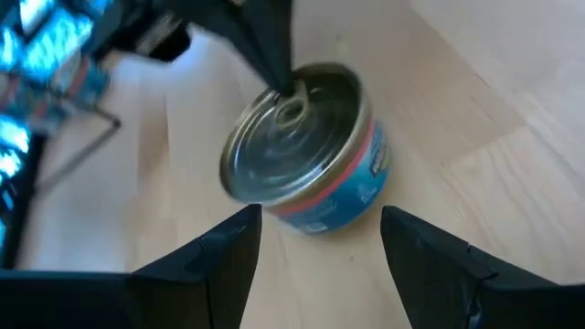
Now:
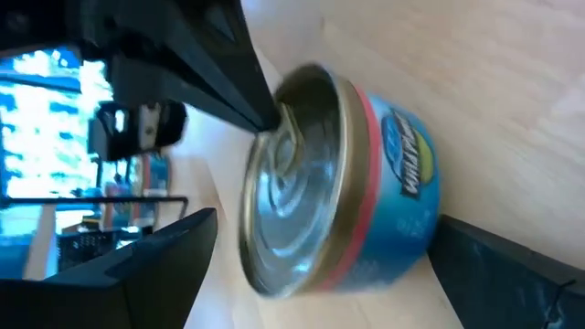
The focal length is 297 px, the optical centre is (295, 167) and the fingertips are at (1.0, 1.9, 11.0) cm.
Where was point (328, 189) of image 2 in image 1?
[321, 154]
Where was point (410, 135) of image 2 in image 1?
[384, 141]
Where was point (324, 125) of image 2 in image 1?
[331, 110]
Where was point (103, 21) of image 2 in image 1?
out of view
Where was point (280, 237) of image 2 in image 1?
[259, 167]
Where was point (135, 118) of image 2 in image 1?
[148, 22]
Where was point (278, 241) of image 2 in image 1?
[256, 169]
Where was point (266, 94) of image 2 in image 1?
[289, 67]
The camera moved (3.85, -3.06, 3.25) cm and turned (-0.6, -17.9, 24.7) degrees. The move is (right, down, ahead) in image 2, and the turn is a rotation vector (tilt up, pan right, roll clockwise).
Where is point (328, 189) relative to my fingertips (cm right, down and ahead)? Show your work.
In image 1: (321, 154)
Lens distortion: small
With the camera's turn undone = (321, 154) rotated by (0.6, 17.9, -24.7) degrees = (408, 119)
Shift in x = 408 - 328 = 80 px
Pixels from centre = 408 - 295 = 113 px
Depth = (focal length * move right - pixels from centre * move ahead) / shift = (297 * 3.85 - 113 * 3.25) / 80 = (1143.45 - 367.25) / 80 = 776.2 / 80 = 9.7 cm
Right of the camera = (x - centre x) * depth / focal length = (328 - 295) * 9.7 / 297 = 1.1 cm
Down from the camera = (y - centre y) * depth / focal length = (189 - 167) * 9.7 / 297 = 0.7 cm
Offset = (right, down, depth) - fingertips = (1.1, 0.7, 9.7) - (1.0, 1.9, 11.0) = (0.1, -1.2, -1.3) cm
Would closing now pinch that exact spot? maybe
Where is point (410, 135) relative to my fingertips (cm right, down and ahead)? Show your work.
In image 1: (384, 141)
Lens distortion: small
With the camera's turn undone = (384, 141) rotated by (0.6, 17.9, -24.7) degrees = (472, 72)
Shift in y = 72 - 135 = -63 px
Pixels from centre = 72 - 167 = -95 px
Depth = (focal length * move down - pixels from centre * move ahead) / shift = (297 * (-3.06) - (-95) * 3.25) / (-63) = (-908.82 - (-308.75)) / (-63) = -600.07 / (-63) = 9.5 cm
Right of the camera = (x - centre x) * depth / focal length = (410 - 295) * 9.5 / 297 = 3.7 cm
Down from the camera = (y - centre y) * depth / focal length = (135 - 167) * 9.5 / 297 = -1.0 cm
Offset = (right, down, depth) - fingertips = (3.7, -1.0, 9.5) - (1.0, 1.9, 11.0) = (2.7, -2.9, -1.5) cm
Would closing now pinch that exact spot? no
